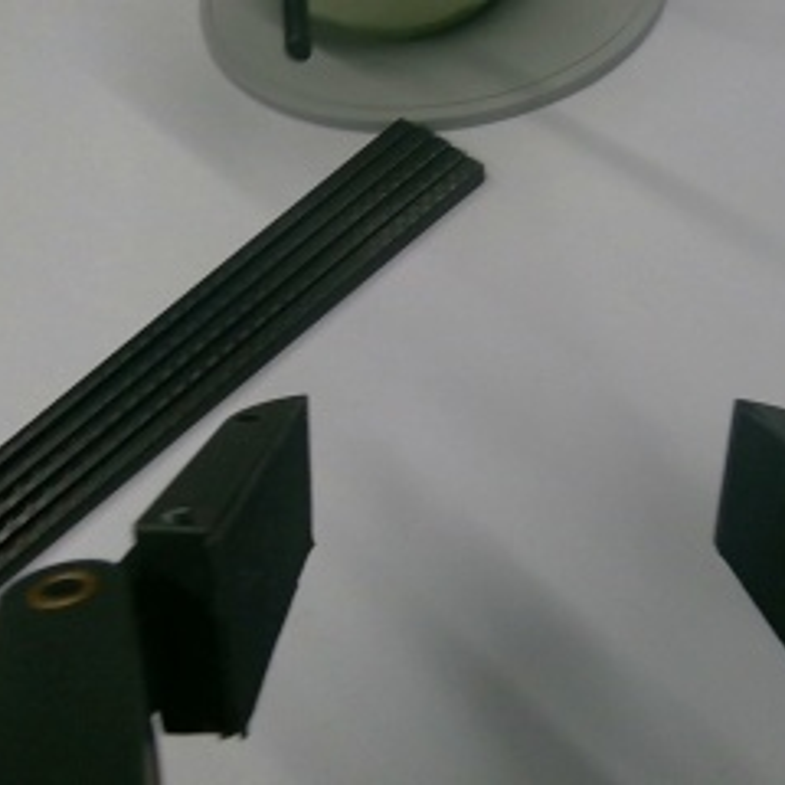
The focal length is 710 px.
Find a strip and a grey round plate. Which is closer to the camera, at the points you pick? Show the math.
Strip: pixel (47, 479), depth ≈ 15.7 cm
Grey round plate: pixel (531, 50), depth ≈ 21.4 cm
Comparison: 15.7 < 21.4
Closer: strip
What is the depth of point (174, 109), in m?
0.22
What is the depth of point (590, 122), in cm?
20.3
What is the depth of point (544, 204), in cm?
18.9
